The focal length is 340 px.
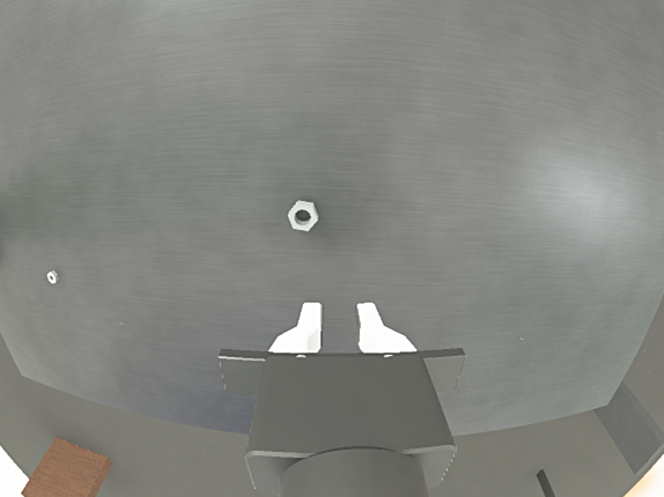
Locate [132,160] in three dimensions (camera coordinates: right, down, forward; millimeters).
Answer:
(-138, -60, 200)

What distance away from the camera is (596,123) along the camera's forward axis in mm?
182

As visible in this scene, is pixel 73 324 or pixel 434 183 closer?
pixel 434 183

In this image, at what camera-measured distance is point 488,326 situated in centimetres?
24.6

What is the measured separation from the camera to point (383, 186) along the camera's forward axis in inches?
8.12

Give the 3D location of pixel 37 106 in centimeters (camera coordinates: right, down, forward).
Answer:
(-23.5, -11.1, 18.1)

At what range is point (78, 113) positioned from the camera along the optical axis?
0.609ft

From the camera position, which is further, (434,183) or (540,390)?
(540,390)

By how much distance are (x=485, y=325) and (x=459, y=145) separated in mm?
142

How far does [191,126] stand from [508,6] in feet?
0.722

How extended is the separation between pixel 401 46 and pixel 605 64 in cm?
16.1

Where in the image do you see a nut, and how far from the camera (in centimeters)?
(300,223), 21.0 centimeters

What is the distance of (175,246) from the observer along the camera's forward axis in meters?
0.224

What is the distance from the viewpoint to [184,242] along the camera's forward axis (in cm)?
22.2

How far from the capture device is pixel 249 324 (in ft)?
0.811

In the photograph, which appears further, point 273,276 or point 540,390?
point 540,390

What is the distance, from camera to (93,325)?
256mm

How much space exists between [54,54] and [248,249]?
22.1 centimetres
